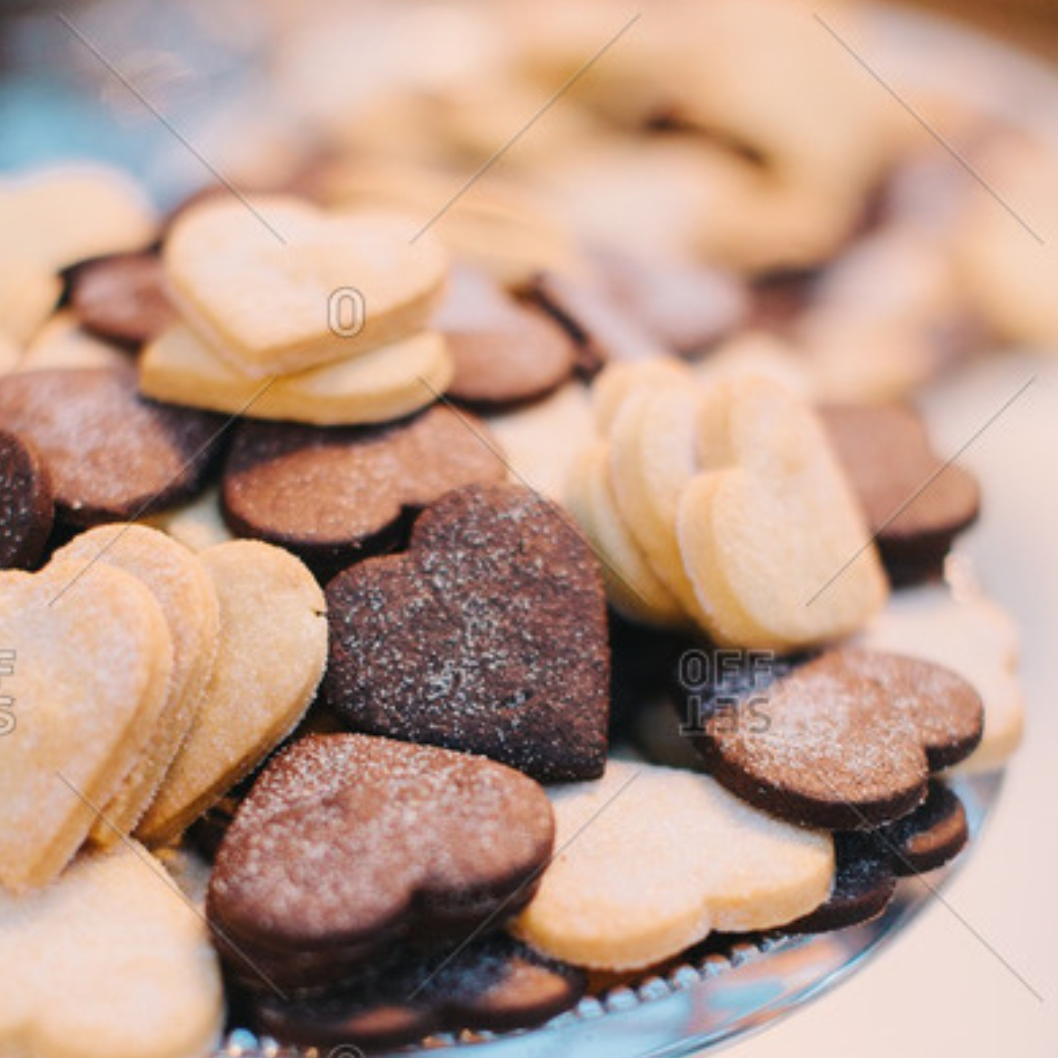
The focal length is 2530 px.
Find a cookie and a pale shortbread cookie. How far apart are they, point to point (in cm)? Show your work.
Cookie: at (372, 856), depth ≈ 35.8 cm
Pale shortbread cookie: at (667, 869), depth ≈ 37.3 cm
Gap in the image plane ≈ 4.3 cm
Depth gap = 37.3 − 35.8 = 1.5 cm
Distance = √(gap in the image plane² + depth gap²) = √(4.3² + 1.5²) = 4.6 cm
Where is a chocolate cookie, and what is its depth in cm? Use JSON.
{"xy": [420, 999], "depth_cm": 35.6}
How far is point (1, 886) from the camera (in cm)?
37.0
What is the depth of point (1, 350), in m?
0.45
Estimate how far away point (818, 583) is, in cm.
41.7
